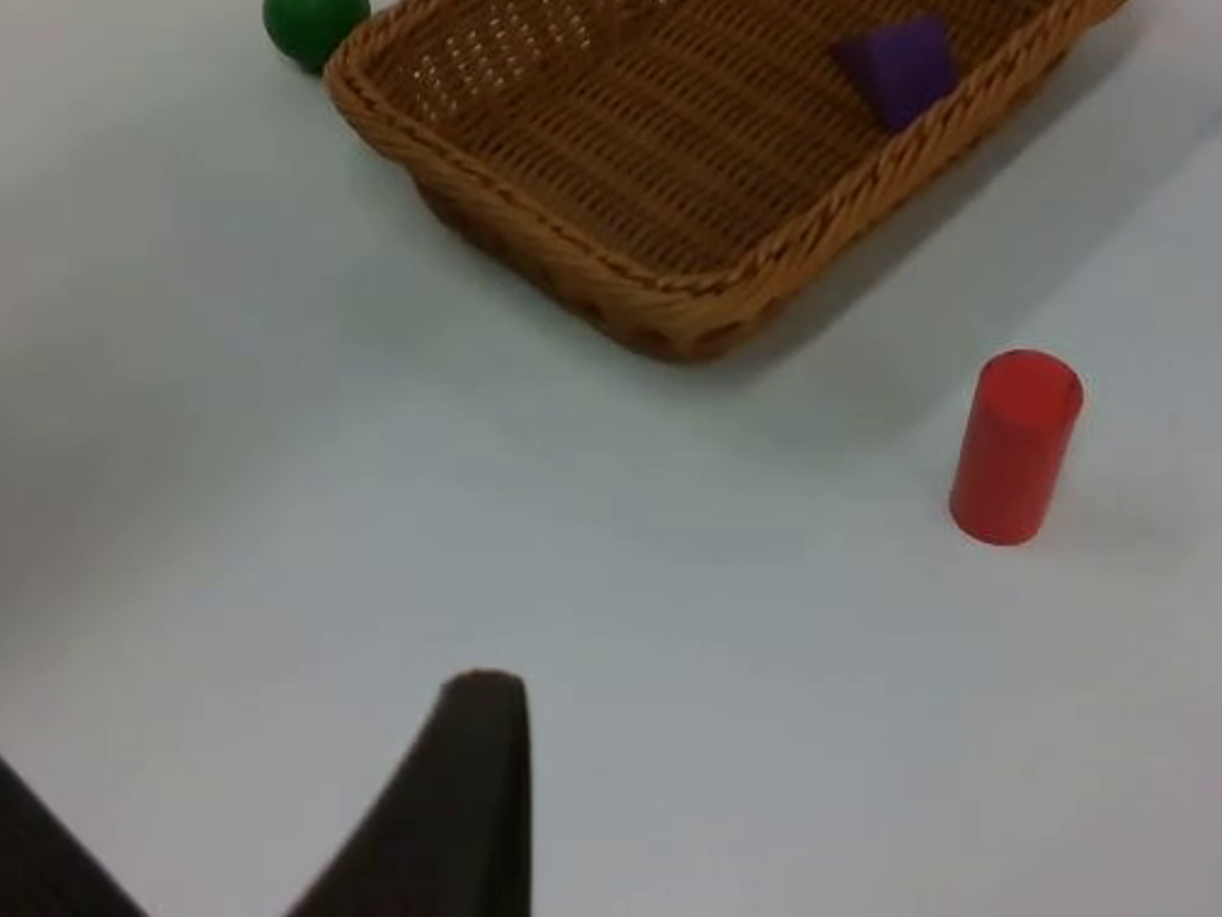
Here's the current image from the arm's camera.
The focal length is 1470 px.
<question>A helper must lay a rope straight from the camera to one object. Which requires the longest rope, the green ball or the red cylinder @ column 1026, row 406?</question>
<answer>the green ball</answer>
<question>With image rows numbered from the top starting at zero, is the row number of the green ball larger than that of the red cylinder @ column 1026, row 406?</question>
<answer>no</answer>
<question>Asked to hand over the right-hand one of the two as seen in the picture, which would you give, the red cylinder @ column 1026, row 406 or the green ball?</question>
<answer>the red cylinder</answer>
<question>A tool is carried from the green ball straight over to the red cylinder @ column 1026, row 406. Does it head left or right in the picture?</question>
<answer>right</answer>
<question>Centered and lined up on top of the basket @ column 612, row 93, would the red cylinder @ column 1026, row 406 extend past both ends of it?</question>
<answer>no</answer>
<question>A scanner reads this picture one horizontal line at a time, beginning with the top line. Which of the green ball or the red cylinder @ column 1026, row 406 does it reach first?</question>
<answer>the green ball</answer>
